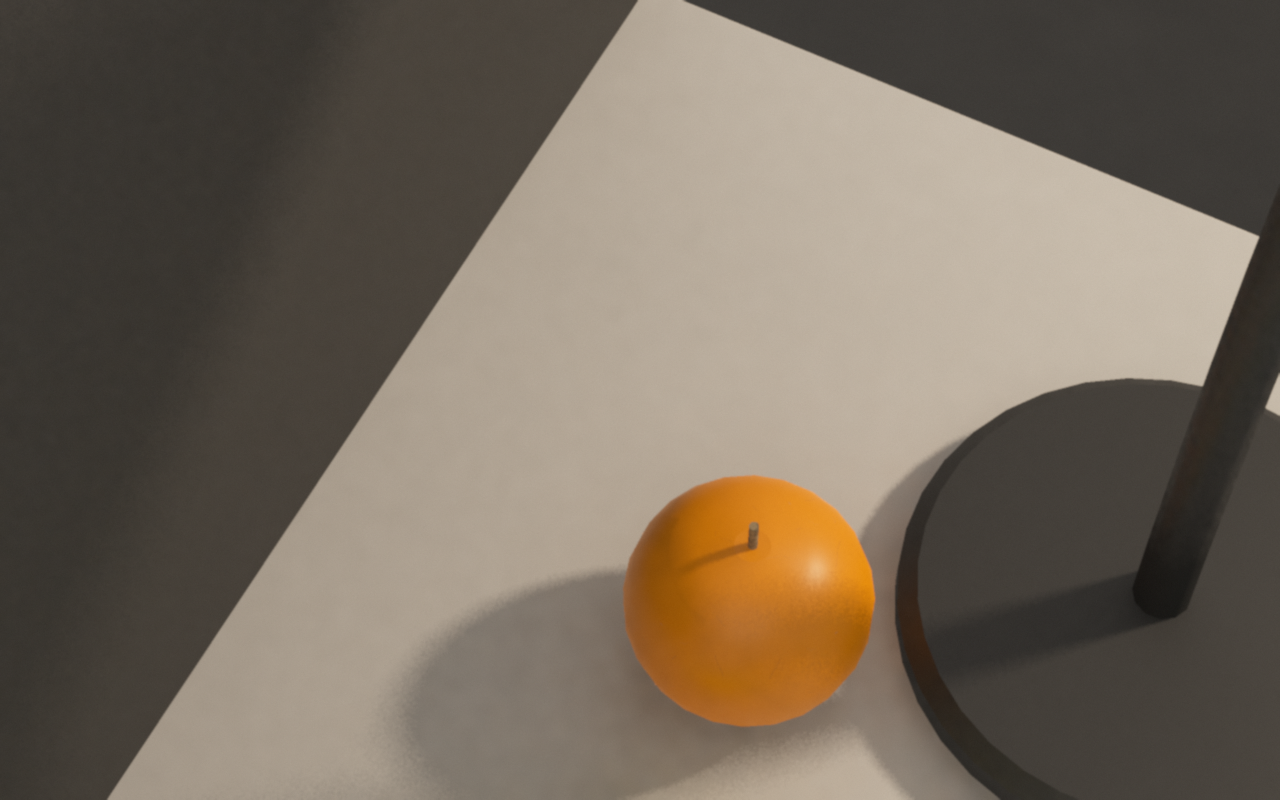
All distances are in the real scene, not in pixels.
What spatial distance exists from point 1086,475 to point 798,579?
0.341ft

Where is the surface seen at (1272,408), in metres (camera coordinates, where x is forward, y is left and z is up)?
(0.800, -0.177, -0.002)

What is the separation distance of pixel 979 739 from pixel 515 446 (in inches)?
6.13

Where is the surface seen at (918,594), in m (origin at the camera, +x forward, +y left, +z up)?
(0.749, -0.073, -0.051)

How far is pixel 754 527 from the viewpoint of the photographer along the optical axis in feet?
2.299

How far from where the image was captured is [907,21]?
179.6 centimetres

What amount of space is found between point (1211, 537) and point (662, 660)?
141mm

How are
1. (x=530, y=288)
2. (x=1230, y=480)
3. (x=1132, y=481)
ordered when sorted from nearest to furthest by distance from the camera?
(x=1230, y=480)
(x=1132, y=481)
(x=530, y=288)

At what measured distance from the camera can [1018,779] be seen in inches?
28.53

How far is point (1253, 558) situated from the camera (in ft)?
2.477

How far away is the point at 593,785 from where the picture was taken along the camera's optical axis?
74.1cm

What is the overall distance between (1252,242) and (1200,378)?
0.050 m

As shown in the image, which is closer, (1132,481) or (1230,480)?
(1230,480)

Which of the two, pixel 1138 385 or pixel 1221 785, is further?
pixel 1138 385

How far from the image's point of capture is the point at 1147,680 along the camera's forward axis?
2.417ft

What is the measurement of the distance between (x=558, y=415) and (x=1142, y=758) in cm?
18.8

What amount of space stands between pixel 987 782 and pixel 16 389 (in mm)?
278

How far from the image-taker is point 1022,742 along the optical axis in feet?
2.387

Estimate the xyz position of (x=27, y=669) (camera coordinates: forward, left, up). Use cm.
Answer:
(65.7, 14.1, -6.2)

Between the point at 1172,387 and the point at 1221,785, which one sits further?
the point at 1172,387

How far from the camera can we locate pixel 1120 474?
768mm

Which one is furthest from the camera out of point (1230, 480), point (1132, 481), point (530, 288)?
point (530, 288)

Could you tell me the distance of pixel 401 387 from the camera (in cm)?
80.3
